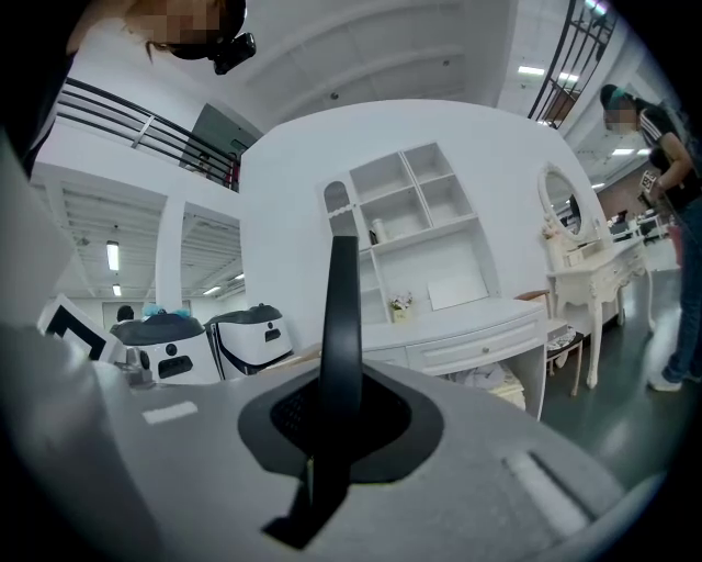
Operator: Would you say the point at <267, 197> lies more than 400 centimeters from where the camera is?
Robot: no
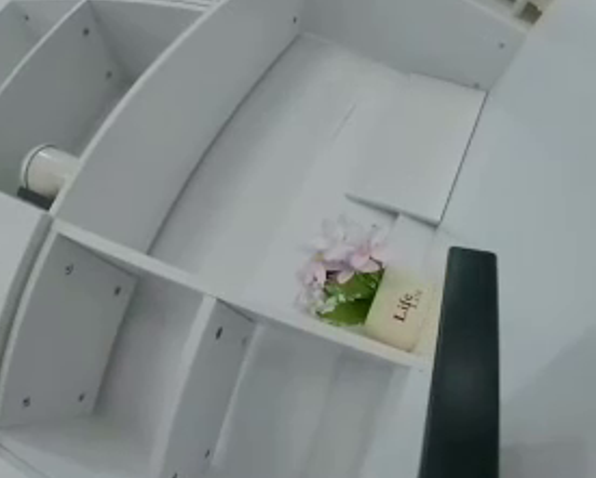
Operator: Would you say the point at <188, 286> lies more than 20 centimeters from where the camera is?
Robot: yes
